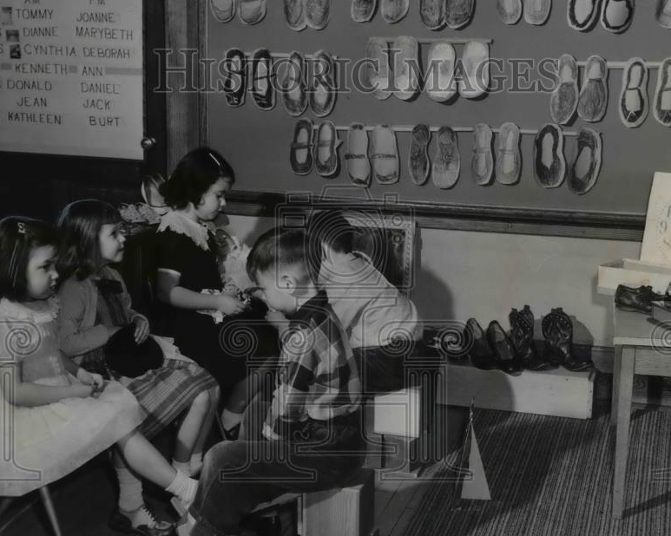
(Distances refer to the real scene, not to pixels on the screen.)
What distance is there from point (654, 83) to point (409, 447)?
1.18m

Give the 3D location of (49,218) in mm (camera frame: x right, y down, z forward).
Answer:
(-722, -124, 2462)

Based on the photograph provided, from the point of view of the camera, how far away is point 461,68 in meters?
2.58

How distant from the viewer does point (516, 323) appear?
9.18ft

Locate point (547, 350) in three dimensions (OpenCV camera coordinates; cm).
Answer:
(62, 24, 287)

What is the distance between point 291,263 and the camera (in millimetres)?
2513

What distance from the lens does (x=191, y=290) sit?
2.58 metres

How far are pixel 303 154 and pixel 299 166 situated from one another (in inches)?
1.3

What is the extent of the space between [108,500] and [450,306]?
3.44 ft

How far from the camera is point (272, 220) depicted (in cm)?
259

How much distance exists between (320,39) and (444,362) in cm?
95

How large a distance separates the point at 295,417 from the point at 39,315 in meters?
0.68

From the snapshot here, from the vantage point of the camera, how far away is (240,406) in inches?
99.8

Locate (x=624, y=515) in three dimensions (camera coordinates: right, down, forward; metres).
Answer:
(0.77, 0.66, 2.59)

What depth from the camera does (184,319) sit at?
8.43 feet

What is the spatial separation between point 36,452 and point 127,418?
0.23 meters

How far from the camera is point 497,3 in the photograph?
8.49 feet

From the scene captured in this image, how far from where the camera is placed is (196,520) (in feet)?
8.09
